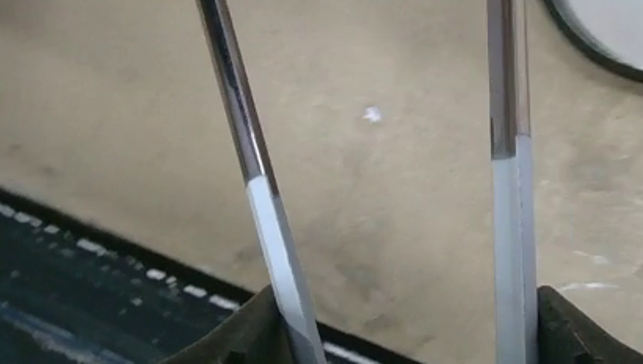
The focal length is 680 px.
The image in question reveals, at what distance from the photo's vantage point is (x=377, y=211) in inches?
10.36

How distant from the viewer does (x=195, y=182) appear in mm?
296

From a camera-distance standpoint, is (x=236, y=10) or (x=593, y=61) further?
(x=236, y=10)

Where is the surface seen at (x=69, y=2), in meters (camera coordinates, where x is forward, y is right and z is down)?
(0.290, -0.099, -0.071)

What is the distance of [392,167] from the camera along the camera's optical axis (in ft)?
0.833

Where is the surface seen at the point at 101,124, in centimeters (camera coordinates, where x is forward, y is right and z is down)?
(30.6, -9.2, -2.4)

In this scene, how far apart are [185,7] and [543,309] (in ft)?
0.634

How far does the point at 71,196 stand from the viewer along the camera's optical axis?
32.8 cm

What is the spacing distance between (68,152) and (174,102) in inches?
2.58

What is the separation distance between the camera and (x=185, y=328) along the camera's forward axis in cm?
32.3

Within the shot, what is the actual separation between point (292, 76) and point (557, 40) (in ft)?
0.320

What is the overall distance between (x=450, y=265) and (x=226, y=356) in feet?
0.553

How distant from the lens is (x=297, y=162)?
27.1 centimetres

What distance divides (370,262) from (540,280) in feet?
0.224

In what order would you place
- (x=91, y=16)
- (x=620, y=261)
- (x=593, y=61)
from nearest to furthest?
(x=593, y=61)
(x=620, y=261)
(x=91, y=16)

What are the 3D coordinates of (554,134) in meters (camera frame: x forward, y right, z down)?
(0.224, 0.079, -0.016)

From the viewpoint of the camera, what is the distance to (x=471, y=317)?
0.261 meters

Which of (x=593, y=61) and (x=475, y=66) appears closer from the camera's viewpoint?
(x=593, y=61)

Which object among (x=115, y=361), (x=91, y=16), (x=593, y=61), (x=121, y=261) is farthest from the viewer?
(x=115, y=361)

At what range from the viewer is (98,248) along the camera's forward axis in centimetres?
33.1

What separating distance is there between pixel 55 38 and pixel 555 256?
0.220m

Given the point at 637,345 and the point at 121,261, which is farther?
the point at 121,261

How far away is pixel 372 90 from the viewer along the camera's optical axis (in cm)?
24.7
